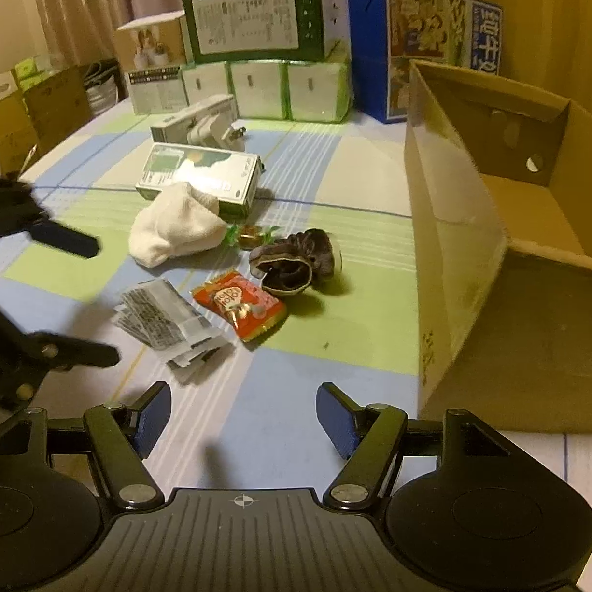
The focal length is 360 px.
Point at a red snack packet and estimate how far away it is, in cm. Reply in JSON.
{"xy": [253, 311], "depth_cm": 24.0}
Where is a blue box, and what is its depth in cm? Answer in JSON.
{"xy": [401, 24], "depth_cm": 35.0}
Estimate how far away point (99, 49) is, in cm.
140.6
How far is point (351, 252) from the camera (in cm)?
29.0
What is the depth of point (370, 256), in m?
0.285
